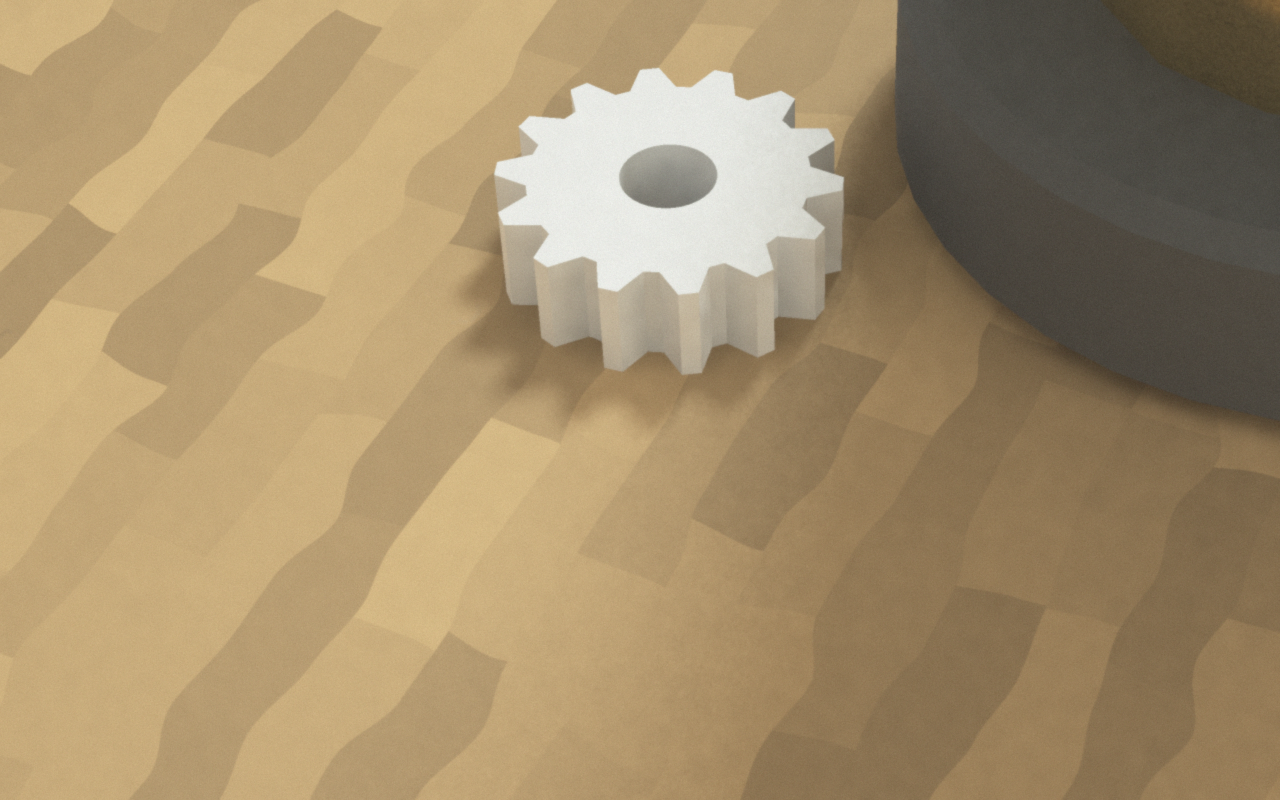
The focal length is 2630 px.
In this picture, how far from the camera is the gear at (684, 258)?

Approx. 38.5 cm.

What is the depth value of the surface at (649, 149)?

Approx. 40.3 cm.

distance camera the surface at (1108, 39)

Approx. 38.7 cm.

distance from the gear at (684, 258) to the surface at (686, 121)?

Approx. 3.2 cm.

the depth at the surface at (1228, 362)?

Approx. 36.9 cm.

